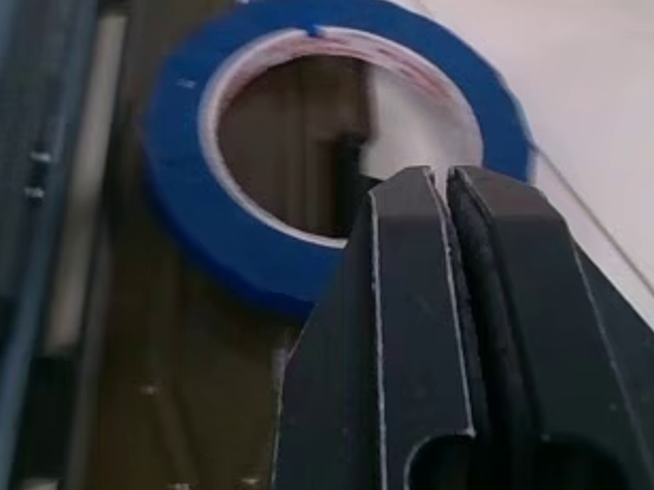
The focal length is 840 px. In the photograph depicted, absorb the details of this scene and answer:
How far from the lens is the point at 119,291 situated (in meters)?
0.217

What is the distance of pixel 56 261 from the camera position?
21.3 centimetres

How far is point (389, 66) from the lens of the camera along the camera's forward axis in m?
0.271

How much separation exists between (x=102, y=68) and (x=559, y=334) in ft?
0.704

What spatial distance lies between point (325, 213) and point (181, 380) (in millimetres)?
68

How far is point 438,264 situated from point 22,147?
0.561 feet

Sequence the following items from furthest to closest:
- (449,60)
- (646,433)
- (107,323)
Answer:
(449,60) → (107,323) → (646,433)

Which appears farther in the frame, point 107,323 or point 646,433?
point 107,323

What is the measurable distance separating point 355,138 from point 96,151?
81 mm

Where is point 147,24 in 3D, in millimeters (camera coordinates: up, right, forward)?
(71, -58, 263)

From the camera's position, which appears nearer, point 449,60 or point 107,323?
point 107,323

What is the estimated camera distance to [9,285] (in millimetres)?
198

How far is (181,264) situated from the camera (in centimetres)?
22.6

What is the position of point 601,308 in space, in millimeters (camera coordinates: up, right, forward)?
(-5, 22, 68)

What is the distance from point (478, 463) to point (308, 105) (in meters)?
0.216

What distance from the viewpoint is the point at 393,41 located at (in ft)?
0.863

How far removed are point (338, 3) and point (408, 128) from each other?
0.163ft

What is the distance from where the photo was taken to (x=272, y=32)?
0.258 metres

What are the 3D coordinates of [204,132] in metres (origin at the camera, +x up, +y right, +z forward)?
(0.032, -0.034, 0.233)

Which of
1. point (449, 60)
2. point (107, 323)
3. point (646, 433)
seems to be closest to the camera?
point (646, 433)

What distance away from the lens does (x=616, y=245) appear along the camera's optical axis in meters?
0.300

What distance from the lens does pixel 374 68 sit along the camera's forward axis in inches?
11.62
